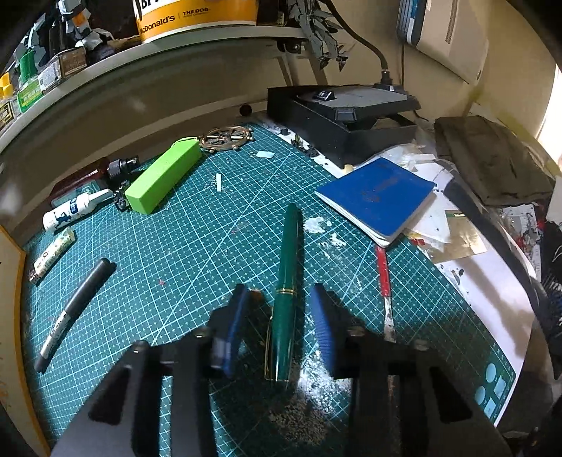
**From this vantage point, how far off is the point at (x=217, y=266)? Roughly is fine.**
14 centimetres

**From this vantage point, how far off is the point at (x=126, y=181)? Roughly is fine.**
17 centimetres

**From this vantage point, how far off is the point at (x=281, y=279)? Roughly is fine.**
13 centimetres

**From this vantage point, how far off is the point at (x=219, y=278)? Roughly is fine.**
14 centimetres

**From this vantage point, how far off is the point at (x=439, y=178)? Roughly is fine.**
23 centimetres

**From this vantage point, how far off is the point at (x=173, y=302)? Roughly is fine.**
12 centimetres

